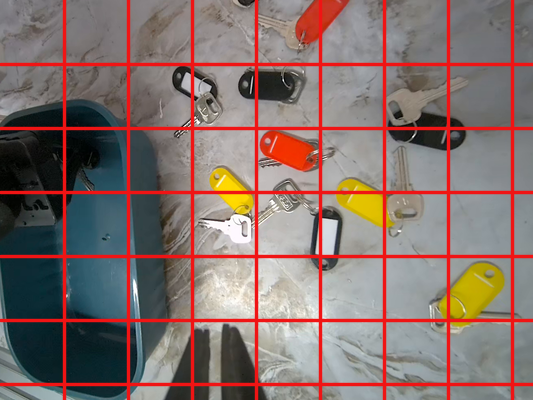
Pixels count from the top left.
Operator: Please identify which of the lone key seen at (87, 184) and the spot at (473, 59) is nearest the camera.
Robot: Of the spot at (473, 59) and the lone key seen at (87, 184), the one nearer the lens is the spot at (473, 59).
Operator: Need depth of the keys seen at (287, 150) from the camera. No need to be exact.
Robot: In camera coordinates, the keys seen at (287, 150) have a depth of 237 mm.
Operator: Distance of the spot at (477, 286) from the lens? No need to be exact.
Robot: Along the camera's viewing axis, the spot at (477, 286) is 231 mm out.
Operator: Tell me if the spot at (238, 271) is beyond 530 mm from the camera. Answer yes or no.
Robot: no
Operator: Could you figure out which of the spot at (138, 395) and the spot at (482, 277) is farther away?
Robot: Checking the spot at (138, 395) against the spot at (482, 277), the farther from the camera turns out to be the spot at (138, 395).
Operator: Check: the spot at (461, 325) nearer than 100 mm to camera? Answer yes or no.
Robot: no
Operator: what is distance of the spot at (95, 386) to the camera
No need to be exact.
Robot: The picture puts the spot at (95, 386) at a depth of 232 mm.
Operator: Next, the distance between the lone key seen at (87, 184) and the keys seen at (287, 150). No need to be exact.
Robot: The straight-line distance between the lone key seen at (87, 184) and the keys seen at (287, 150) is 217 mm.
